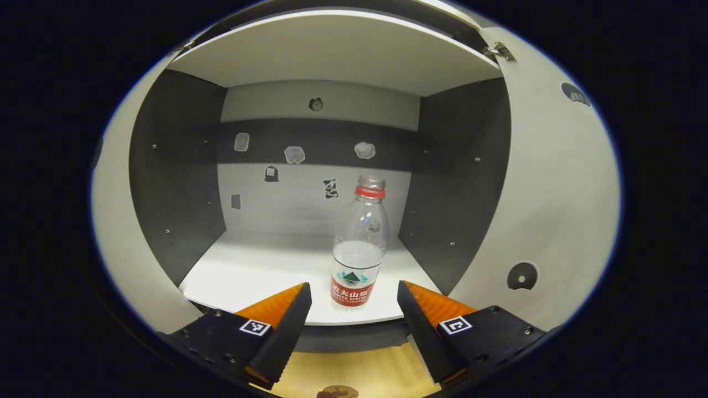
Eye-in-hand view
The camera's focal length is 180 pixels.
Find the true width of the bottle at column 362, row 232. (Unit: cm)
I'd say 5.8 cm.
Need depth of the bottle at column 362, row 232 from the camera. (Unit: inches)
The bottle at column 362, row 232 sits about 6.9 in away.
